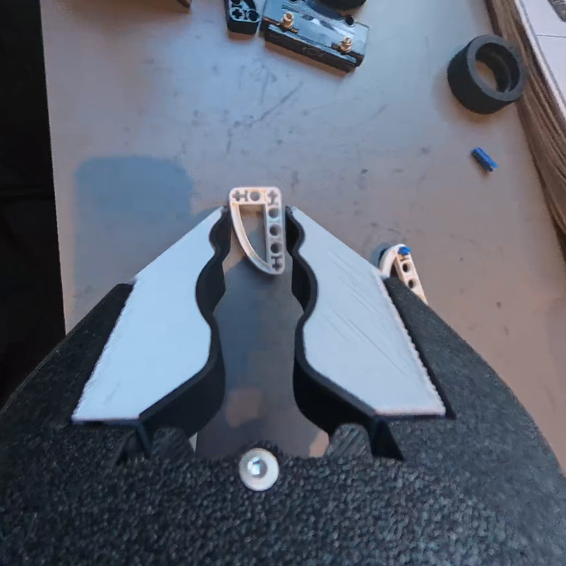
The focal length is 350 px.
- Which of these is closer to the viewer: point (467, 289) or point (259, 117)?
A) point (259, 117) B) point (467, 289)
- A
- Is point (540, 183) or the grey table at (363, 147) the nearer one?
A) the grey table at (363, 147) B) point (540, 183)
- A
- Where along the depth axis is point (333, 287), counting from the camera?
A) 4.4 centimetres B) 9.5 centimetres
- B
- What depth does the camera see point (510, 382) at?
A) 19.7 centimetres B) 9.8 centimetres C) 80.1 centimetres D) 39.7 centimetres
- A
